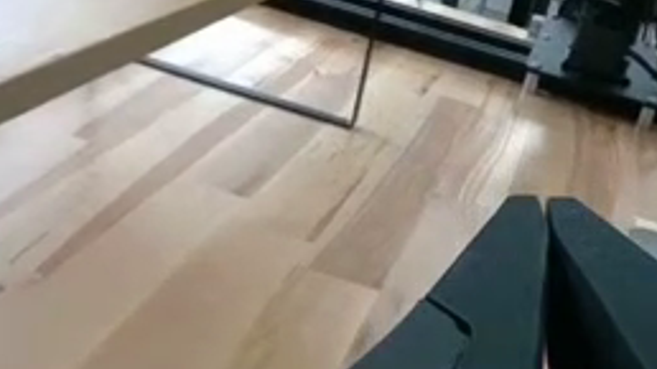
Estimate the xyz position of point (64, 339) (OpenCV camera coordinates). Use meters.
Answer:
(-0.105, 0.062, 0.371)

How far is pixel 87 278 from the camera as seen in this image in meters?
0.404

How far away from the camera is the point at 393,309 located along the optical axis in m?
0.418

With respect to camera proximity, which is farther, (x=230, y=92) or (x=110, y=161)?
(x=230, y=92)

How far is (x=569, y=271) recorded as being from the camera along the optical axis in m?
0.083

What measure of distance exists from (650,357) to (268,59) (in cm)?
62.9

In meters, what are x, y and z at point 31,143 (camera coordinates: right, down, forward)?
(-0.163, -0.025, 0.500)

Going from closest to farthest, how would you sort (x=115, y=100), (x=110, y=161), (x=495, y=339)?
(x=495, y=339) → (x=110, y=161) → (x=115, y=100)

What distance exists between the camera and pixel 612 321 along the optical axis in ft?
0.230

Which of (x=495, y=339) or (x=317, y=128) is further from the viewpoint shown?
(x=317, y=128)

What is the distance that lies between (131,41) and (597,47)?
0.545 meters

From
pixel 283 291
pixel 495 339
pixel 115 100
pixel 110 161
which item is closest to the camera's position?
pixel 495 339

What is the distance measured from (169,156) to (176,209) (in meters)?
0.059

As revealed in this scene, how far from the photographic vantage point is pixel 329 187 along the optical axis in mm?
513

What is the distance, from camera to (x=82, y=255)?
41.8 cm

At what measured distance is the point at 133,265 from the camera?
0.418m

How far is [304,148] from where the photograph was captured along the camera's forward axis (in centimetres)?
55.3

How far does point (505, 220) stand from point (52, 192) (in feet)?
1.313

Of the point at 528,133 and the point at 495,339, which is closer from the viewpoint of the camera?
the point at 495,339

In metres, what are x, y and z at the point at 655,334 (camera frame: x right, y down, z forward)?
(0.027, 0.013, 0.066)

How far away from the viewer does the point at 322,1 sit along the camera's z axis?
30.98 inches

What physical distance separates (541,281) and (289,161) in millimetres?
455

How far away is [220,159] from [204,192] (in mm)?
40
